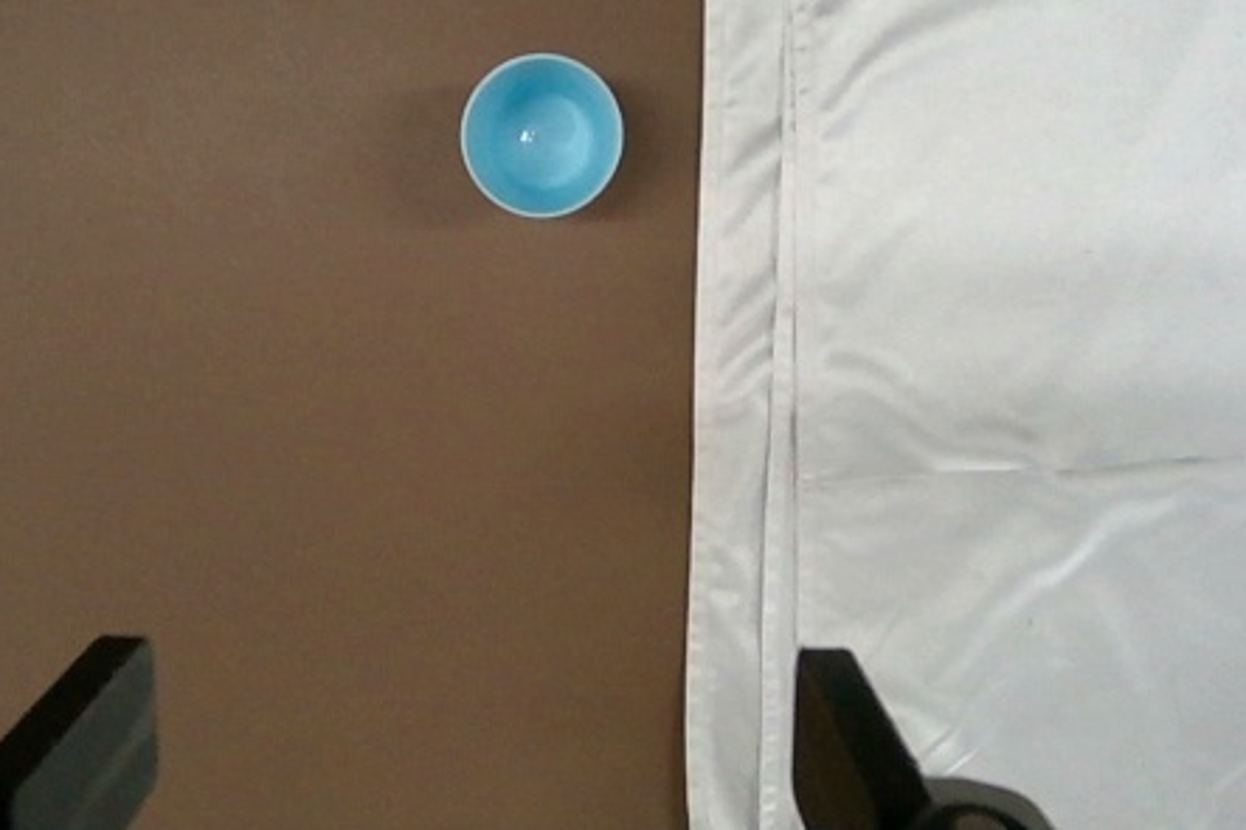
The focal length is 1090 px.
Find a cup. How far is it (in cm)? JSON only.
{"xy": [541, 136], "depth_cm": 59.5}
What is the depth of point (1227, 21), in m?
0.59
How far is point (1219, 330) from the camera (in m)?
0.60
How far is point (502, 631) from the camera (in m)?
0.62
